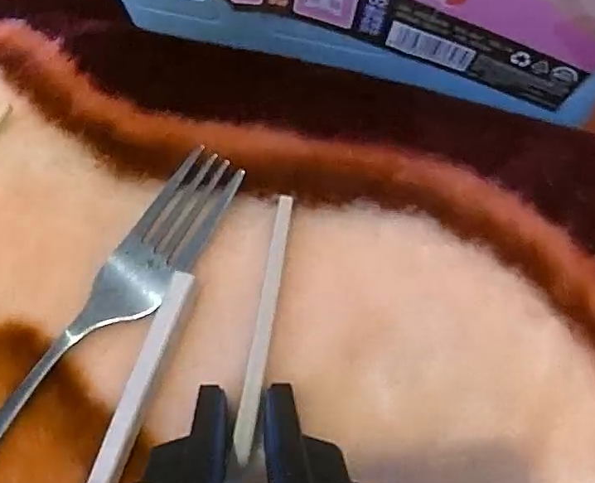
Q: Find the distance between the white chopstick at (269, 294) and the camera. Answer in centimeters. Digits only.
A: 12.9
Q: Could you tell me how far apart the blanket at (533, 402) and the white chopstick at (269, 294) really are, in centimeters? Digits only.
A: 7.3
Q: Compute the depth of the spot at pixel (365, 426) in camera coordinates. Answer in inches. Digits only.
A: 4.5
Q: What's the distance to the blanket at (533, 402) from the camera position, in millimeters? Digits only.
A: 113
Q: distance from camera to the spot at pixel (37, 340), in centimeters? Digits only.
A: 13.1
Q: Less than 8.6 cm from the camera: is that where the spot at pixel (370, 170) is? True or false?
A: false
